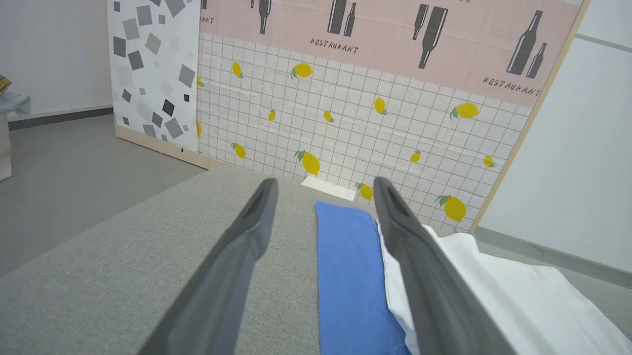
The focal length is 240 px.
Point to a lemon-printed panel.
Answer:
(346, 124)

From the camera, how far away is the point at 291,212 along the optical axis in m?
0.423

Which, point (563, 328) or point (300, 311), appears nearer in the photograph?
point (300, 311)

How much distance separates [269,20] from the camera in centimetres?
91.1

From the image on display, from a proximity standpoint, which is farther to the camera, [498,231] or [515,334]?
[498,231]

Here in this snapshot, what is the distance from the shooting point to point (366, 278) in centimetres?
31.1

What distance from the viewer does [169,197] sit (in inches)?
15.89

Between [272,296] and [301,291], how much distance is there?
33 millimetres

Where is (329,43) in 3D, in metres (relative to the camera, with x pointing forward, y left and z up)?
(0.879, -0.053, 0.454)

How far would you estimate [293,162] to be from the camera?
1.093 m

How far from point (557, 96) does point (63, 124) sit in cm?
256.9

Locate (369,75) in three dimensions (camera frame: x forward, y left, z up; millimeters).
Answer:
(877, -199, 339)

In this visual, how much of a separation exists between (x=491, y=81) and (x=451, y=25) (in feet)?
0.731

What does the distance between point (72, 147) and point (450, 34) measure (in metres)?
1.807

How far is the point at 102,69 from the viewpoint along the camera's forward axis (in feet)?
5.119

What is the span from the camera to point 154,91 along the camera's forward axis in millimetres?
1192

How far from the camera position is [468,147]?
33.80 inches

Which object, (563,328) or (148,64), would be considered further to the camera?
(148,64)
